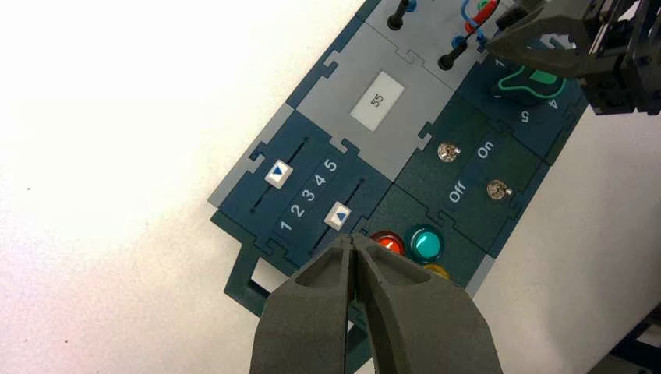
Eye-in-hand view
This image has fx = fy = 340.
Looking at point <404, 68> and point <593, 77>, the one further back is point <404, 68>.
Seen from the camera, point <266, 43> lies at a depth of 36.6 cm.
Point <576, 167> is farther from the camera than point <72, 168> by 7.7 cm.
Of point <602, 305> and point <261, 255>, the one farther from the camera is point <602, 305>.
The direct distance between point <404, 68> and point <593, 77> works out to 14.4 cm.
